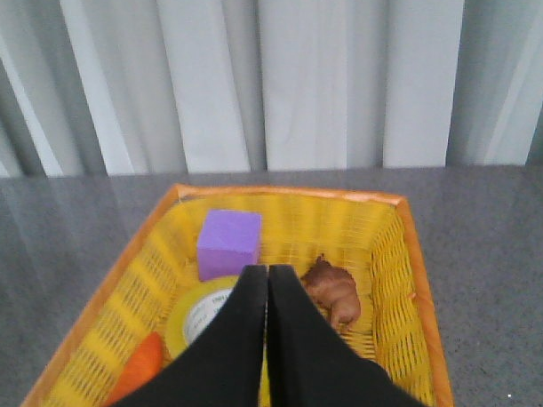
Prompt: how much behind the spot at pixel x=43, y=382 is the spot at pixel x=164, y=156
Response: 0.406 m behind.

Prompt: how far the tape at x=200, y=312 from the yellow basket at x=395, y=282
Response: Roughly 0.191 m.

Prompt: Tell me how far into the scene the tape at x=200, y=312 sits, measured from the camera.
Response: Close to 0.404 m.

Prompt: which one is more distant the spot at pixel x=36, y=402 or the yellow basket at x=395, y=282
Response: The yellow basket at x=395, y=282 is deeper.

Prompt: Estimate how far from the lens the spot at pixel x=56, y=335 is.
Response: It's 0.450 m away.

